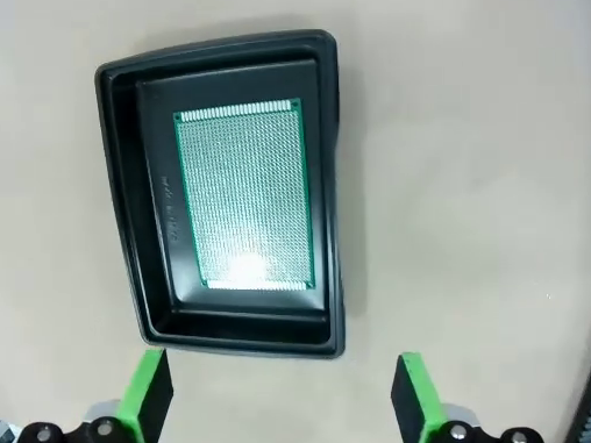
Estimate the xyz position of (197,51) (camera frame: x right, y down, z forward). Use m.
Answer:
(-0.051, -0.090, 0.203)

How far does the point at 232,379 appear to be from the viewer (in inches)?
12.10

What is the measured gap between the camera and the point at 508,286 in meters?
0.241

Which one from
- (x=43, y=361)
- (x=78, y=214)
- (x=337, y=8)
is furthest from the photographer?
(x=43, y=361)

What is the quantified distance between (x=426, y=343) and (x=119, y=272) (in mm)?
230

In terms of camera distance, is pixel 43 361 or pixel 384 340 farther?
pixel 43 361

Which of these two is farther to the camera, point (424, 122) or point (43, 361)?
point (43, 361)

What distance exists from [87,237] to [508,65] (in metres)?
0.308

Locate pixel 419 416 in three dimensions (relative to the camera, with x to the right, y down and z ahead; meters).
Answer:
(0.037, 0.057, 0.110)

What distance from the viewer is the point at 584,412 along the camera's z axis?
0.245 m

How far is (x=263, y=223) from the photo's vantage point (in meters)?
0.257

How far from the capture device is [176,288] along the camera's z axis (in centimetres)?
28.7

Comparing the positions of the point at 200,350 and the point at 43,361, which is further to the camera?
the point at 43,361

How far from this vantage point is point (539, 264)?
0.762ft

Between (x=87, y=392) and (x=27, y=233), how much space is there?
171 millimetres

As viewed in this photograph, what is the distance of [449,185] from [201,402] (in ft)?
0.853

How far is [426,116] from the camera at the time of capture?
22.0 cm

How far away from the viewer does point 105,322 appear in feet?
1.033

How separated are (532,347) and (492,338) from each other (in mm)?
33

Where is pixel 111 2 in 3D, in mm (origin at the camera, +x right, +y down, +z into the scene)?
(-119, -146, 229)

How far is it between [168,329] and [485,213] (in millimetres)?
220

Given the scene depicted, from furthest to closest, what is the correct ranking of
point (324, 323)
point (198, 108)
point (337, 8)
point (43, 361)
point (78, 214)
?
point (43, 361) > point (78, 214) > point (324, 323) > point (198, 108) > point (337, 8)

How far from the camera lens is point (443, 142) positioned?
223mm
